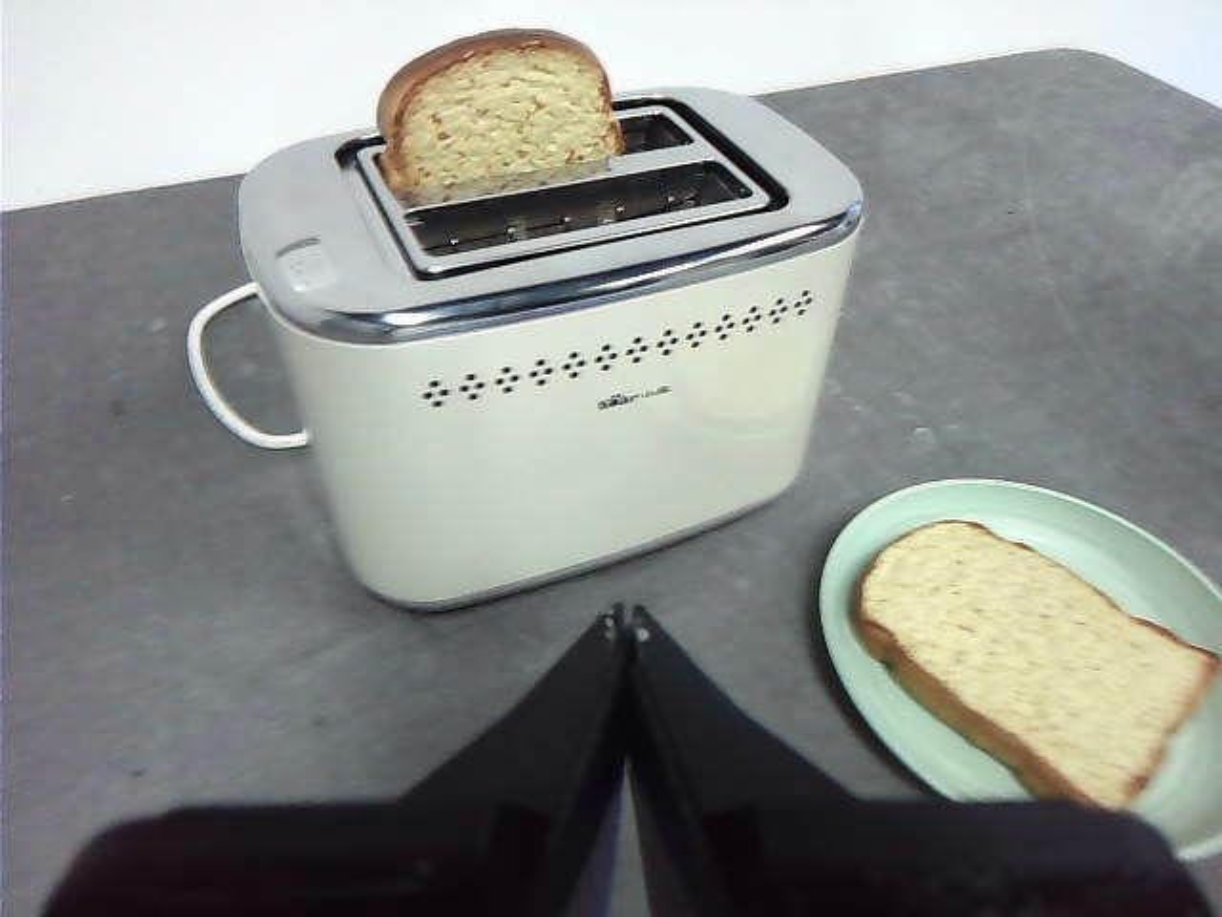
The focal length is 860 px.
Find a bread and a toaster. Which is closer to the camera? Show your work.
Bread: pixel (1072, 688), depth ≈ 38.7 cm
Toaster: pixel (554, 377), depth ≈ 33.5 cm
Comparison: 33.5 < 38.7
Closer: toaster
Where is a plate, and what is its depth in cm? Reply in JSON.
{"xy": [1104, 549], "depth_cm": 45.9}
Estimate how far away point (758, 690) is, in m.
0.406
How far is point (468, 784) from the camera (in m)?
0.081
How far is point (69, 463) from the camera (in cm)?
49.4
